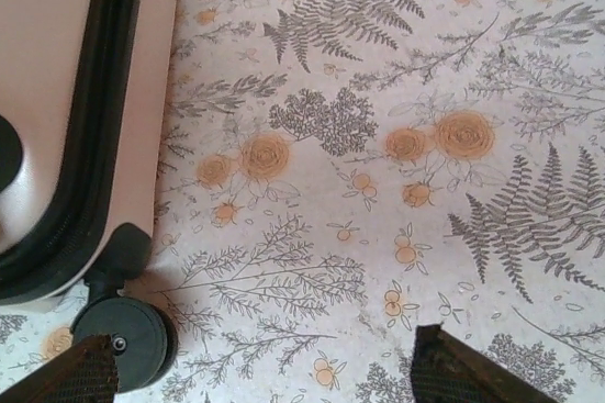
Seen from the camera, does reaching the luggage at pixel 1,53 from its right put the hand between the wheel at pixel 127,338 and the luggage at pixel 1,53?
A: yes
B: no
A: yes
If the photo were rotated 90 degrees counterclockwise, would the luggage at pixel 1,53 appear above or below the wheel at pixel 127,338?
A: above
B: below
B: below
